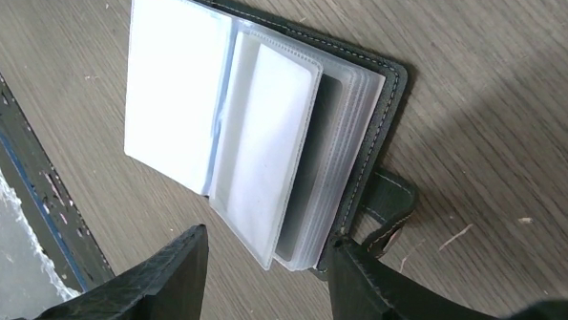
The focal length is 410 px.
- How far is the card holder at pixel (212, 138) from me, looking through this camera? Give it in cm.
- Roughly 20.7 cm from the viewpoint.
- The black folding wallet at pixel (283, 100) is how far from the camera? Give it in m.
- Approximately 0.158 m.
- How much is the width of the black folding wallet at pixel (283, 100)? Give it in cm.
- About 9.9 cm, judging by the image.
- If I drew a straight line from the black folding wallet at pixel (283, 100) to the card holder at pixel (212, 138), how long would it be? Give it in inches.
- 2.4 in
